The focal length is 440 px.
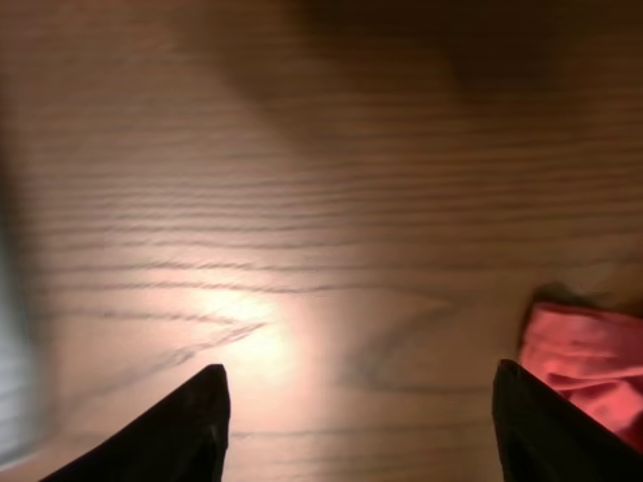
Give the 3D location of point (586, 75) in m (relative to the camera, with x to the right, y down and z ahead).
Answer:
(0.103, -0.065, 0.160)

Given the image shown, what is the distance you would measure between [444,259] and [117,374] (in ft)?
0.49

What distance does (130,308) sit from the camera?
0.18 m

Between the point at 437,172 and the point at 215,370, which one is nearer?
the point at 215,370

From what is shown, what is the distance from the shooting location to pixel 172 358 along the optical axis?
0.19 m

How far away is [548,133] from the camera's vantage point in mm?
168

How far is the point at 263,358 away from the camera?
0.641 feet

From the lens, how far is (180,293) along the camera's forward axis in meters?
0.18

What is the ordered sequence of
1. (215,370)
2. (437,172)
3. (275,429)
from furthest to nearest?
(275,429), (437,172), (215,370)

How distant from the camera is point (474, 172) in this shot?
0.17 metres

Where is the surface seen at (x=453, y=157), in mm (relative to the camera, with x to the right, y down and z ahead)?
(52, -33, 168)

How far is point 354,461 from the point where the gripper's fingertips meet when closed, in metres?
0.15

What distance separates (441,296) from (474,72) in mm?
94

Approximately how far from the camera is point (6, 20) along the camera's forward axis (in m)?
0.14

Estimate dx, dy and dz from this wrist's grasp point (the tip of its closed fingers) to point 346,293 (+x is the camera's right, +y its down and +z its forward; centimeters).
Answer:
(0.3, -1.2, 9.2)

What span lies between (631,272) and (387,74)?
151 millimetres

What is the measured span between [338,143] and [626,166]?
12.5 cm

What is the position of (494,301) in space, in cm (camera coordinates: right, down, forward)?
(8.0, 2.8, 19.5)

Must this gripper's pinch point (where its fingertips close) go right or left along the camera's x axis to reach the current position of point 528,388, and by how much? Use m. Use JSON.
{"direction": "right", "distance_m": 0.030}

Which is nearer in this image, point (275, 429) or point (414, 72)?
point (414, 72)

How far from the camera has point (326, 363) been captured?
199mm

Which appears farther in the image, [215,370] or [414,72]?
[414,72]

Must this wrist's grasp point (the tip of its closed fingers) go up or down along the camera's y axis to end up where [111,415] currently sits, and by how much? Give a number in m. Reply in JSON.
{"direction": "down", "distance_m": 0.043}

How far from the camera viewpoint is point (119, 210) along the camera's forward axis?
0.546 feet

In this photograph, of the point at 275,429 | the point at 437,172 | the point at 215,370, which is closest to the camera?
the point at 215,370

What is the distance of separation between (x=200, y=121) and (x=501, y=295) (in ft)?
0.48

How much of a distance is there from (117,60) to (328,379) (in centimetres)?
15.3
